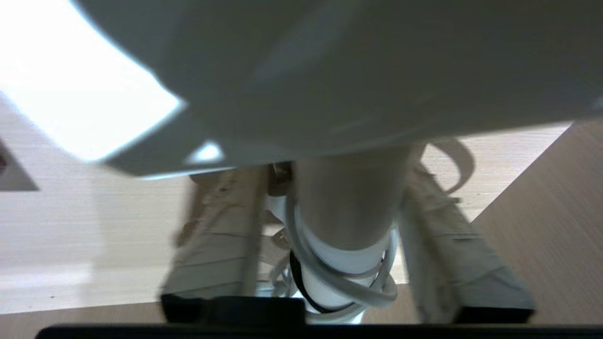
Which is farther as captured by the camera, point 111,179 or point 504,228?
point 504,228

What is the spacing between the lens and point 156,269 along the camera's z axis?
206 millimetres

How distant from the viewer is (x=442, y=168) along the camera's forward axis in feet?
0.552

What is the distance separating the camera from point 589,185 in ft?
0.486

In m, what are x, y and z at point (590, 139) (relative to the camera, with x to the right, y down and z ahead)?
(0.141, -0.015, 0.147)

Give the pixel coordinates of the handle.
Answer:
(346, 207)

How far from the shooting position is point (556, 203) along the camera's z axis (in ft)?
0.535

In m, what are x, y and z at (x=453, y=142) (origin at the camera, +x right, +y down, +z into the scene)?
(0.077, -0.014, 0.155)

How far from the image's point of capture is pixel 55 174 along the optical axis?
5.15 inches

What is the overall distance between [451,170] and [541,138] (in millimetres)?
48

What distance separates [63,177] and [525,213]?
0.244 meters

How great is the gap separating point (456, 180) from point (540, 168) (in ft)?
0.148

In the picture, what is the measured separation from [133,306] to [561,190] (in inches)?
11.90

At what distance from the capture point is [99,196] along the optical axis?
5.68 inches

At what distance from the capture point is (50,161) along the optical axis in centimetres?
12.5

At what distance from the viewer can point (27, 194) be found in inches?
5.39

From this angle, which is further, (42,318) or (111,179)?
(42,318)
